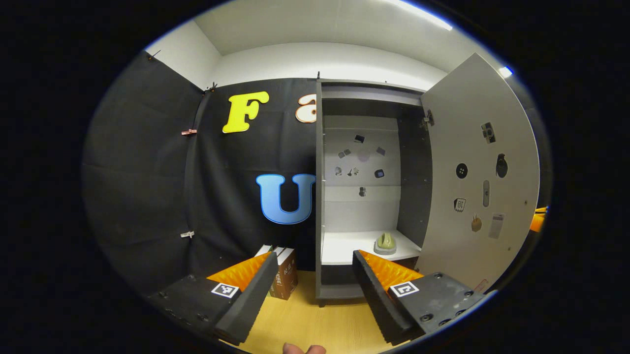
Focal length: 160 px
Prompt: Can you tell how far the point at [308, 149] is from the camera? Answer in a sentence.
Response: It's 84.8 cm away.

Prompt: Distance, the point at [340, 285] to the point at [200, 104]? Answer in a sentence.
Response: I get 146.1 cm.

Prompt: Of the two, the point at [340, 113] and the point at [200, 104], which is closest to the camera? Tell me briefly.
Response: Closer: the point at [340, 113]

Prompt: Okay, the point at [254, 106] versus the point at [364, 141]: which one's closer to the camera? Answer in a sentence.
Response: The point at [364, 141] is closer.

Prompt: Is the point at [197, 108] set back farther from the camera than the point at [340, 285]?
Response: yes

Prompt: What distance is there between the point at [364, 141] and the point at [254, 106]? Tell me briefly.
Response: 69.5 cm or so.

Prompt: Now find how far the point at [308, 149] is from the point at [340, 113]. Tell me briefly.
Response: Estimated: 30.5 cm.

